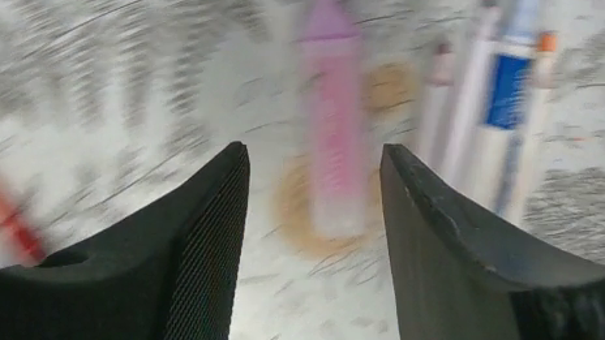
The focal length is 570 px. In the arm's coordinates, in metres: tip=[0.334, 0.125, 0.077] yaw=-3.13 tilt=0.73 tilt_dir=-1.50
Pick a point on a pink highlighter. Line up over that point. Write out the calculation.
Pink highlighter: at (330, 37)
Where the gripper would land: (327, 111)
Error right in the picture ≈ 0.002 m
Error up in the picture ≈ 0.028 m
Picture right, in the arm's axes = (cos(yaw), sin(yaw)) = (cos(-3.13), sin(-3.13)) = (-1.000, -0.012)
Picture up, in the arm's axes = (-sin(yaw), cos(yaw)) = (0.012, -1.000)
Move = error right · picture right + error up · picture up = 0.002 · (-1.000, -0.012) + 0.028 · (0.012, -1.000) = (-0.002, -0.028) m
New position = tip + move = (0.334, 0.125) + (-0.002, -0.028) = (0.332, 0.097) m
Distance to move = √((-0.002)² + (-0.028)²) = 0.028 m
Lined up already (within 0.02 m)? 0.028 ≥ 0.02, so no
